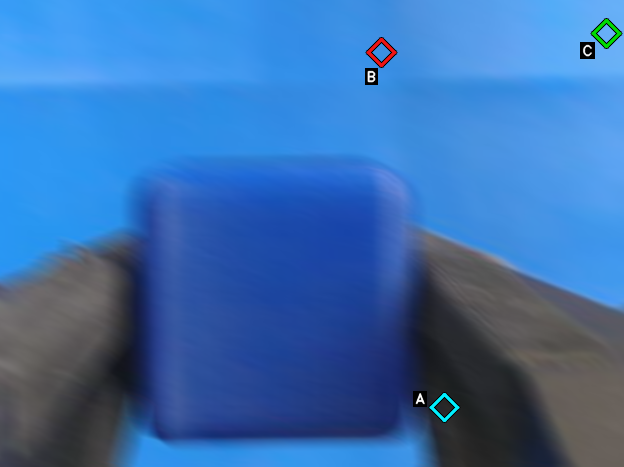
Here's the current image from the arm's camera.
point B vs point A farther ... point B
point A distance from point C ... 11.6 inches
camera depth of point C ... 15.3 inches
